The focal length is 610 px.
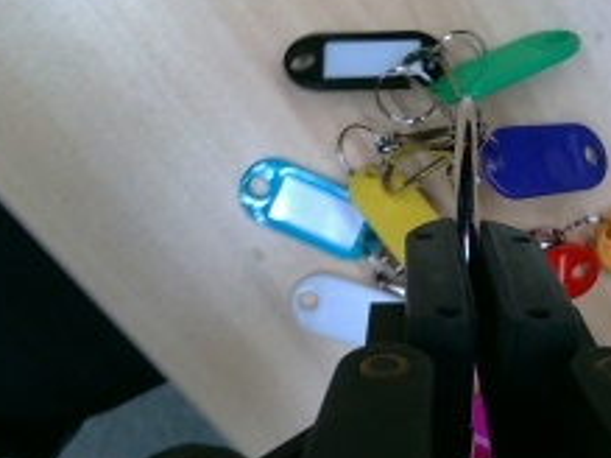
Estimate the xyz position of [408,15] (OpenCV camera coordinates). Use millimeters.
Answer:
(32, -65, 183)

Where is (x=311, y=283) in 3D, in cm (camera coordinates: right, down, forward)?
(0.3, 1.8, 20.4)

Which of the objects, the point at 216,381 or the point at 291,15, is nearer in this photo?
the point at 291,15

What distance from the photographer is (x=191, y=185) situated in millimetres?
203

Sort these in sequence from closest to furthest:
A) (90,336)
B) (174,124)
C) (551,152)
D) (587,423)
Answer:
(587,423)
(551,152)
(174,124)
(90,336)

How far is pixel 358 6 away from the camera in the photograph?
0.185 metres

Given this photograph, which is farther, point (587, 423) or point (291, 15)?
point (291, 15)

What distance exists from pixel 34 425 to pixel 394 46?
26.2 cm

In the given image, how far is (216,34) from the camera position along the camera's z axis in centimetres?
19.2

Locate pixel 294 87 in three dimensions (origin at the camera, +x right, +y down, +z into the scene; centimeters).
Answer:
(-0.3, -4.3, 19.3)

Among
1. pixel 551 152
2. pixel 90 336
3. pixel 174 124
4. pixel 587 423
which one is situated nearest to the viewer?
pixel 587 423

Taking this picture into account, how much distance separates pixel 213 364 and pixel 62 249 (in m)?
0.061

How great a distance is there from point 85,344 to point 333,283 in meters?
0.144

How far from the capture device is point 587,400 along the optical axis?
0.205 feet

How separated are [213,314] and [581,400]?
0.160 m

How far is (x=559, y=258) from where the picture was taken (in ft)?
0.583

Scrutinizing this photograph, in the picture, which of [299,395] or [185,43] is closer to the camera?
[185,43]

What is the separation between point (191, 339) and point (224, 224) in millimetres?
42

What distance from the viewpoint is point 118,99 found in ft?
0.658

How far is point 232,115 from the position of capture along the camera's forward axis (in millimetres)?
197

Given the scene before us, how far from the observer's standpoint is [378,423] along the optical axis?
6.3 cm

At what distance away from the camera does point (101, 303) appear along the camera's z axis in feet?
0.706

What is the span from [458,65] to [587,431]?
14.2cm
